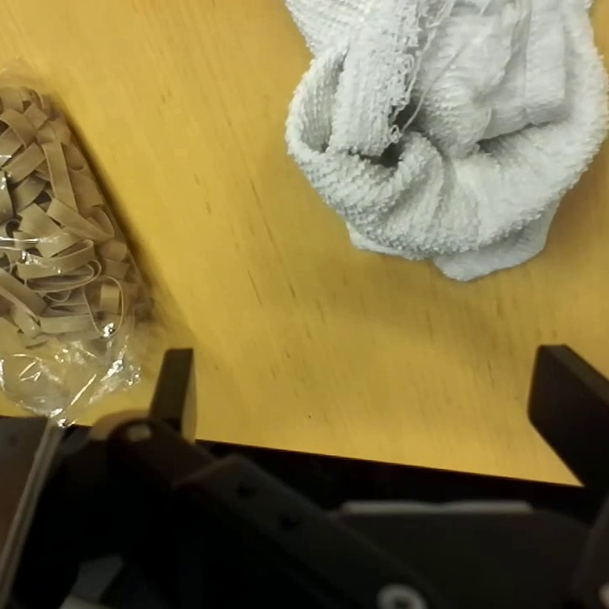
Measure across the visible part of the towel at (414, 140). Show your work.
Actual size ≈ 13.6 cm
Edges: (286, 140), (602, 140)
Apparent size = 602 - 286 = 316 px
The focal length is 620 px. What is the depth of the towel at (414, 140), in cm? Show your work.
Depth = focal length · actual size / apparent size = 620 · 13.6 / 316 = 26.7 cm
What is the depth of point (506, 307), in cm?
36.1
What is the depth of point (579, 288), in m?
0.333
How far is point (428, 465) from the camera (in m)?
0.468
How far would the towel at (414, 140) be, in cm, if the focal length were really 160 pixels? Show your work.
Depth = focal length · actual size / apparent size = 160 · 13.6 / 316 = 6.9 cm
